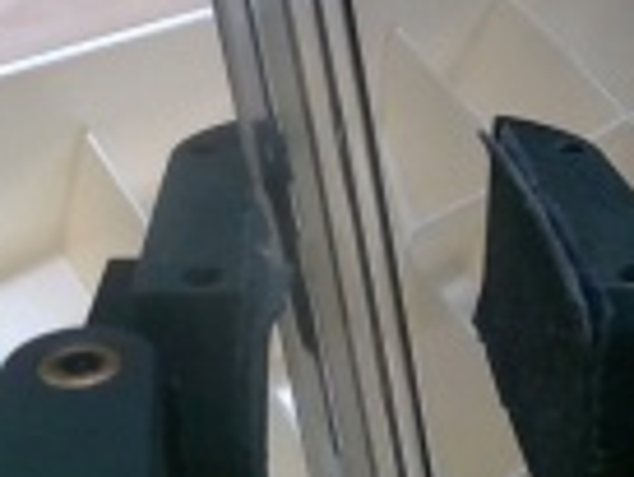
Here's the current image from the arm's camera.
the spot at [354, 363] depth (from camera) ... 9 cm
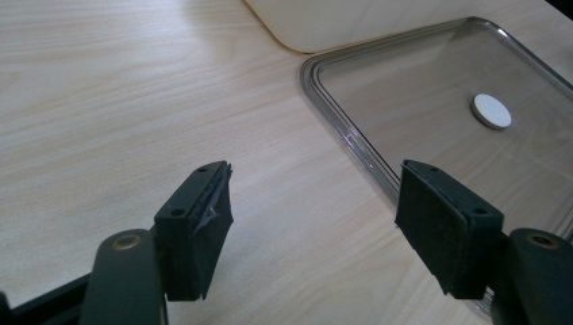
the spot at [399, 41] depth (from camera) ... 27 cm
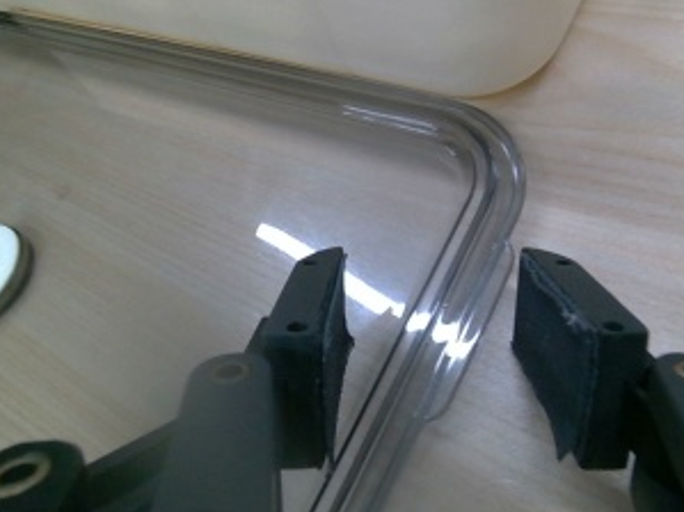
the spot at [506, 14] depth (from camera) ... 11 cm
